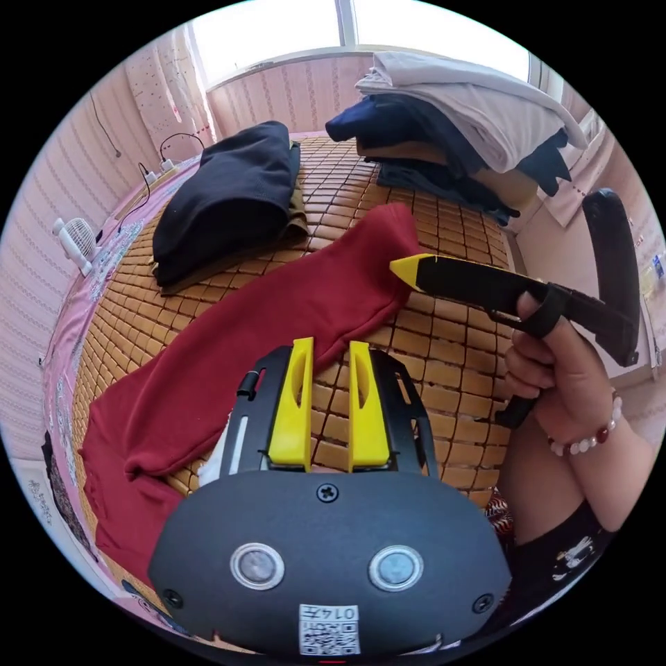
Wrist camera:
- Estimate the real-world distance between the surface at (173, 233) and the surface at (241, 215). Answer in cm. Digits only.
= 9.3
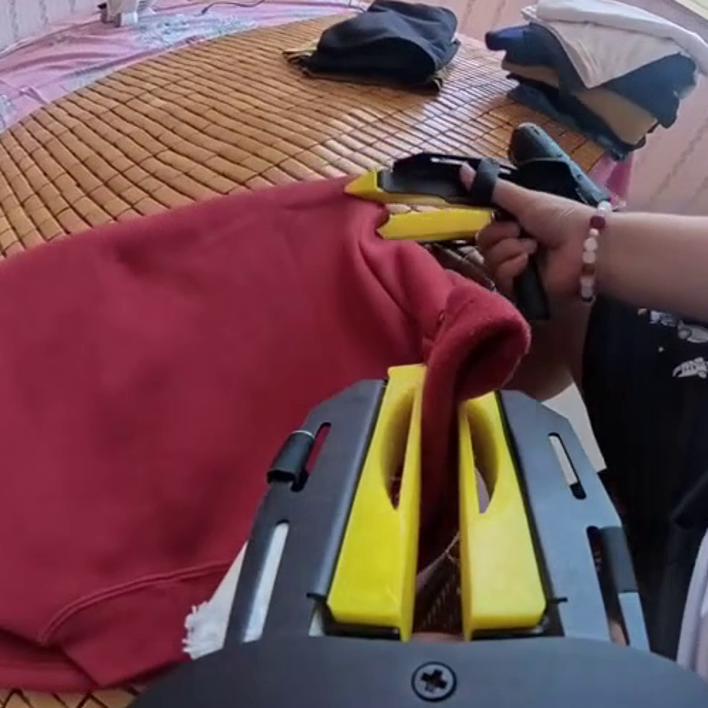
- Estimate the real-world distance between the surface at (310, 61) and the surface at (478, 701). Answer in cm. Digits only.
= 72.9
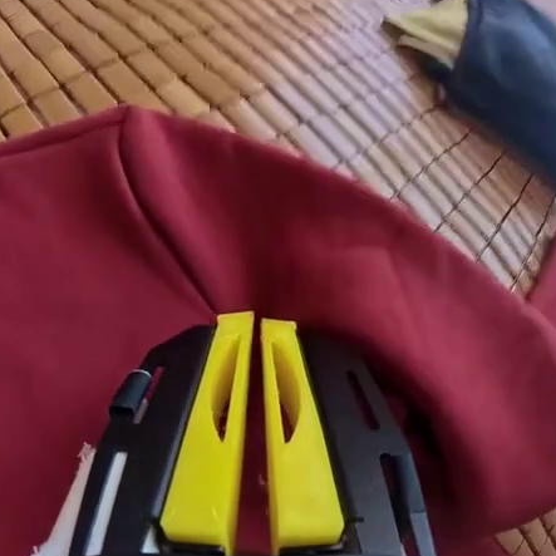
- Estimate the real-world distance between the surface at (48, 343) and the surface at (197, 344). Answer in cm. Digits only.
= 7.7
